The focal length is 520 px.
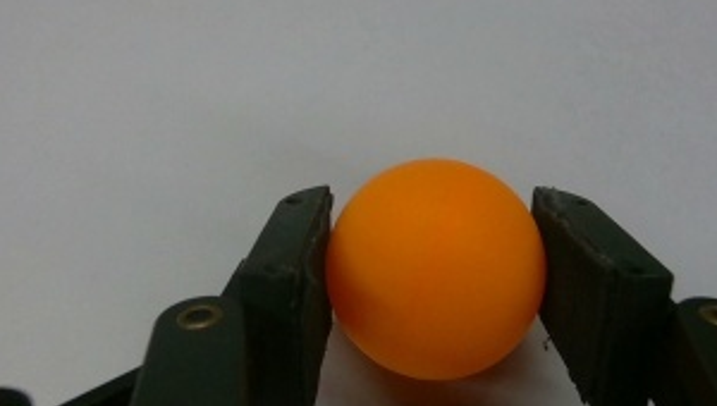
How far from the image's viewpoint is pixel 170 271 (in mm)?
121

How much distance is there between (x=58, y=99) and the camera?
14.5 centimetres

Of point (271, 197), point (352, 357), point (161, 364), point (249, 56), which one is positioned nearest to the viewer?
point (161, 364)

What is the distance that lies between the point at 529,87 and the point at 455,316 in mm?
95

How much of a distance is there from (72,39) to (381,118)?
0.095 m

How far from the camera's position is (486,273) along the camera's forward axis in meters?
0.081

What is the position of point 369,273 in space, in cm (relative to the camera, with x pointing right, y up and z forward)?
(0.2, -1.1, 8.4)

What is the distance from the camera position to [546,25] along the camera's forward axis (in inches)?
6.49

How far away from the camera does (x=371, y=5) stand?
167mm

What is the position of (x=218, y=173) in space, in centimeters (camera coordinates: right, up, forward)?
(-3.6, 0.8, 13.5)

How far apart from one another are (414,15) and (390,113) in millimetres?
42

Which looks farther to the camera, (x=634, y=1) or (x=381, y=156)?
(x=634, y=1)

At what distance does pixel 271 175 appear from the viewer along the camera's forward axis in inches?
5.30

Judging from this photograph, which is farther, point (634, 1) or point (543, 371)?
point (634, 1)

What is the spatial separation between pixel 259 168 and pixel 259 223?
0.052ft

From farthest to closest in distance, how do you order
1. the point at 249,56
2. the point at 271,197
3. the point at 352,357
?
1. the point at 249,56
2. the point at 271,197
3. the point at 352,357

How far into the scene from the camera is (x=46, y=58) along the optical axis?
0.153m

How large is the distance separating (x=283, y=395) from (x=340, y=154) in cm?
7.3

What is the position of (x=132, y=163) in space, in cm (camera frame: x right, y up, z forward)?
(-5.8, 1.0, 13.6)

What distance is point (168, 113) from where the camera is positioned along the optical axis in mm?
144

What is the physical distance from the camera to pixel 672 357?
0.222ft

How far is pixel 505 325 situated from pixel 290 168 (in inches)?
2.88

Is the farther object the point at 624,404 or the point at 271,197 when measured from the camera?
the point at 271,197
